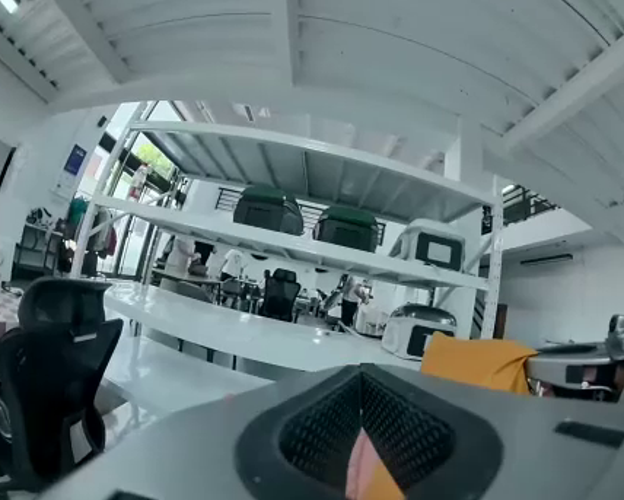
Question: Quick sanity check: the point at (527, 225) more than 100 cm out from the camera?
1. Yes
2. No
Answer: 1

